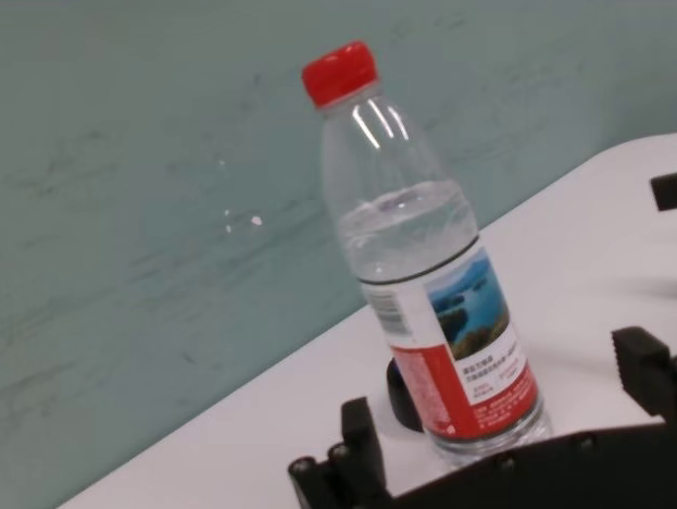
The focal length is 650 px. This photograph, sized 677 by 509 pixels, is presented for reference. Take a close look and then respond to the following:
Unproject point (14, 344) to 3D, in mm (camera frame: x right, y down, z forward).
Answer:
(-240, 67, 491)

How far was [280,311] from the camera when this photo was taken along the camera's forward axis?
59.6 centimetres

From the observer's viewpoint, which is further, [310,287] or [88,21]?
[310,287]

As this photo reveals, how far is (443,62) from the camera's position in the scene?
66.8 cm

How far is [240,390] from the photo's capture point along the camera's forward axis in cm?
57.0

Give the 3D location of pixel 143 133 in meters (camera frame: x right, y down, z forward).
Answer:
(-0.155, -0.096, 0.527)

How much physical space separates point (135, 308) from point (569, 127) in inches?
20.78

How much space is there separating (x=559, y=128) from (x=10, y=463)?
25.18 inches

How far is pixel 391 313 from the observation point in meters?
0.305

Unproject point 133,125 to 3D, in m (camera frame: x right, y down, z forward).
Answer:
(-0.162, -0.102, 0.523)

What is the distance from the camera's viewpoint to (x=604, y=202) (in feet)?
2.096

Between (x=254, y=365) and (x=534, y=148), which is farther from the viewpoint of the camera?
(x=534, y=148)

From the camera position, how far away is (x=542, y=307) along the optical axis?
1.612 feet

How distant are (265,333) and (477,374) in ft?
1.035

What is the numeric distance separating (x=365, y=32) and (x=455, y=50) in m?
0.109

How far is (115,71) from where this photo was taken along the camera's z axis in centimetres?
51.3

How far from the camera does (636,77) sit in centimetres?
81.5

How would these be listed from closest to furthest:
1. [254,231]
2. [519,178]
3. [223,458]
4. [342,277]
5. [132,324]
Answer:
[223,458] < [132,324] < [254,231] < [342,277] < [519,178]

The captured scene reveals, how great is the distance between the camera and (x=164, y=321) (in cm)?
54.5

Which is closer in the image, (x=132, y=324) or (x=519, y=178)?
(x=132, y=324)

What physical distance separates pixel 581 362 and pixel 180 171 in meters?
0.341

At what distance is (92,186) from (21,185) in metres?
0.049

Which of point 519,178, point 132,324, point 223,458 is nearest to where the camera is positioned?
point 223,458
